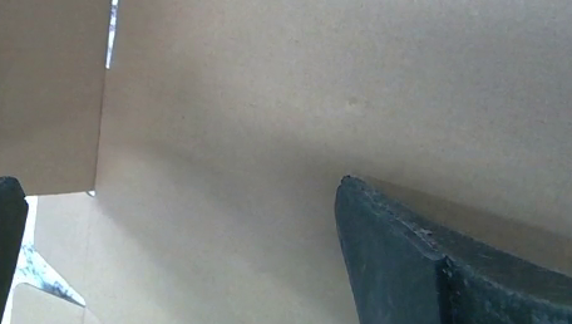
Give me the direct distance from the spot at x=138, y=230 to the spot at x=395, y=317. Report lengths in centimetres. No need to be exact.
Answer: The distance separating the spot at x=138, y=230 and the spot at x=395, y=317 is roughly 14 cm.
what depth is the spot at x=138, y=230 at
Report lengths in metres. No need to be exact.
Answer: The z-distance from the camera to the spot at x=138, y=230 is 0.23 m.
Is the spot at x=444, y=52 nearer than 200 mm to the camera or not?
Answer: Yes.
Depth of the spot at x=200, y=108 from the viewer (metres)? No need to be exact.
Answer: The spot at x=200, y=108 lies at roughly 0.20 m from the camera.
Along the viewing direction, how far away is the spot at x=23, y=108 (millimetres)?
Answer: The spot at x=23, y=108 sits 209 mm from the camera.
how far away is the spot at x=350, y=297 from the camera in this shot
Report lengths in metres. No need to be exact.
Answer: The spot at x=350, y=297 appears at a camera distance of 0.16 m.
